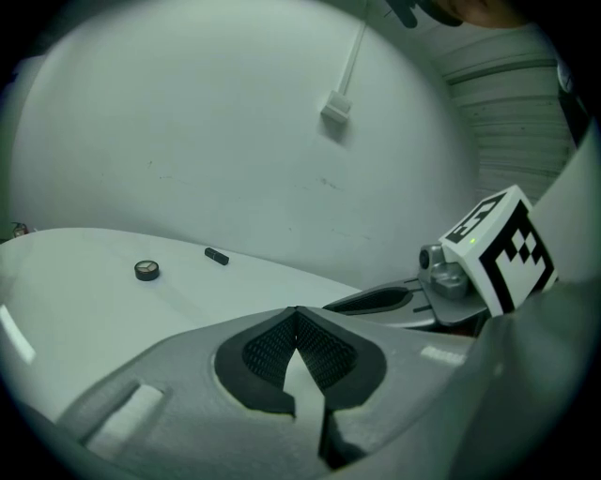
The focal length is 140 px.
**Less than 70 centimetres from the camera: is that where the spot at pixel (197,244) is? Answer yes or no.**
yes

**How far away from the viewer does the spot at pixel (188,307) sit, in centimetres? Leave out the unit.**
18.7

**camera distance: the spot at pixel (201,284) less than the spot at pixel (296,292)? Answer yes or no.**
yes

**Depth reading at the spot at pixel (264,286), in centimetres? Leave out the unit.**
33.4

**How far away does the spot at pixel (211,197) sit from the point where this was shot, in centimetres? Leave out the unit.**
38.2

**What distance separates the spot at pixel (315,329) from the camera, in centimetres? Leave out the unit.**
8.1

